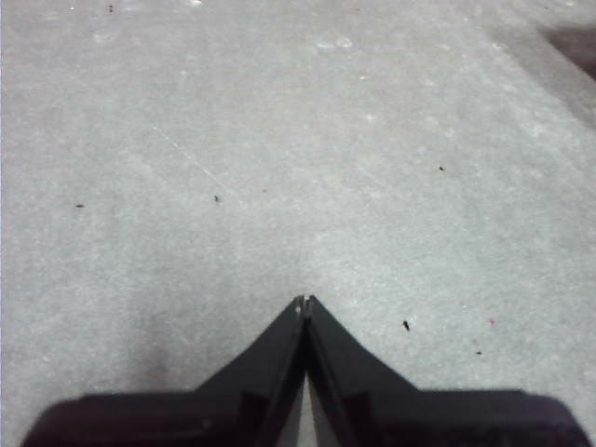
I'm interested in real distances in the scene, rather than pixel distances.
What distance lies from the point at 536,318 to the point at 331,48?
10.69 inches

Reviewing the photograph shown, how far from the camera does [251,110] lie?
30.0 cm

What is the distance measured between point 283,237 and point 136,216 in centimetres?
8.0

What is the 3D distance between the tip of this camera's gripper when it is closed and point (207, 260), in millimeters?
94

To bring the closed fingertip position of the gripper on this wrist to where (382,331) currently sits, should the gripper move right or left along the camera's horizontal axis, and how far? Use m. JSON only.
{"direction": "right", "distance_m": 0.036}

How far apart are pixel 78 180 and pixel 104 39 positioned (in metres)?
0.166

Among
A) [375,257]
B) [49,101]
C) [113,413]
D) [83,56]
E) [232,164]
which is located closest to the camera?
[113,413]

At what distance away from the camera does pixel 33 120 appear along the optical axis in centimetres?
27.1

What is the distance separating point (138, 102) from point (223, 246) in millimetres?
141

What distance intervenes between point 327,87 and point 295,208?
133mm

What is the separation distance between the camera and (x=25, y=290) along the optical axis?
194 mm

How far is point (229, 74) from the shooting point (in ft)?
1.073

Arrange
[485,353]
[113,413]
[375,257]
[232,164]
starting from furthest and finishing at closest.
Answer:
1. [232,164]
2. [375,257]
3. [485,353]
4. [113,413]

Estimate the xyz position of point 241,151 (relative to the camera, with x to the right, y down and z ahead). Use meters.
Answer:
(-0.041, -0.047, 0.270)

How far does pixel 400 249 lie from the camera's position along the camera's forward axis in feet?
0.752

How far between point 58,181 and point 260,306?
13.9cm

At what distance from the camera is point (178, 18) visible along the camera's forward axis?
0.381m

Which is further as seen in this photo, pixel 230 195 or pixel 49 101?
pixel 49 101

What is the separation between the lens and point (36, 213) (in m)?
0.222

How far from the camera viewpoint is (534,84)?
360mm

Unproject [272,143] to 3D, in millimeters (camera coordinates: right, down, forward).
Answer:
(-22, -53, 277)

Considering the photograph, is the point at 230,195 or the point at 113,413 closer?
the point at 113,413

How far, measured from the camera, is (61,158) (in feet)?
0.823

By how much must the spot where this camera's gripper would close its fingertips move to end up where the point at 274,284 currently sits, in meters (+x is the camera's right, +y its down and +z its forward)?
(-0.015, 0.003, 0.074)

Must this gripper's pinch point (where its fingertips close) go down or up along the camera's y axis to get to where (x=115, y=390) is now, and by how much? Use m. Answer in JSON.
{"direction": "down", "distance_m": 0.039}

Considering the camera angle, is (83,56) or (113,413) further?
(83,56)

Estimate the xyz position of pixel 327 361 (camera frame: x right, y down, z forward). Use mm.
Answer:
(5, 29, 89)
